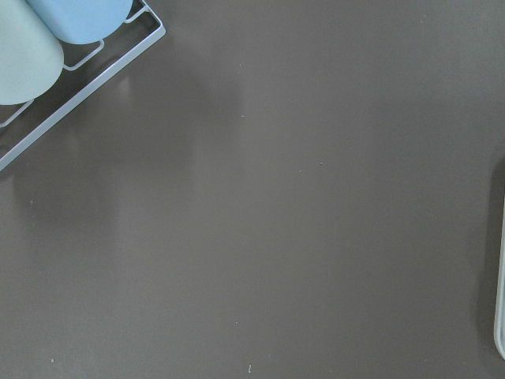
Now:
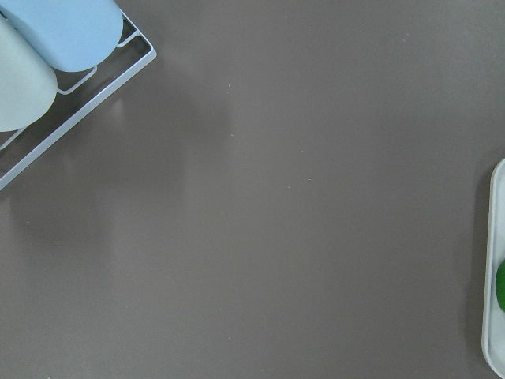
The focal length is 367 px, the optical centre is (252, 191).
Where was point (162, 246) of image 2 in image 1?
[169, 229]
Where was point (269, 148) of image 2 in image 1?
[280, 130]
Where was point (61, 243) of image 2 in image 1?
[65, 224]
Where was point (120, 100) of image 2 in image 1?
[127, 78]
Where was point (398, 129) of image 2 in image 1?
[413, 113]
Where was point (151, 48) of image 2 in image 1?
[160, 25]
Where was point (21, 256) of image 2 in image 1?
[24, 236]
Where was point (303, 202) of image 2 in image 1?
[314, 186]
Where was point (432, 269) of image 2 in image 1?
[445, 257]
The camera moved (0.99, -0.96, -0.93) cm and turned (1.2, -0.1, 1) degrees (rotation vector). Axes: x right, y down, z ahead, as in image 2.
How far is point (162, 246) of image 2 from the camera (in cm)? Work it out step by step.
Match in image 1: (169, 229)
Lens distortion: small
Without the rotation = (169, 229) rotated by (-1.2, 0.1, -1) degrees = (170, 238)
Shift in x = 170 − 162 = 8 px, too small to triangulate
Estimated depth ≈ 36.6 cm
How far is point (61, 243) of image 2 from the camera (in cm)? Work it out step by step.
Match in image 1: (65, 224)
Lens distortion: small
Without the rotation = (65, 224) rotated by (-1.2, 0.1, -1) degrees = (66, 235)
Shift in y = 235 − 243 = -8 px, too small to triangulate
Estimated depth ≈ 36.8 cm
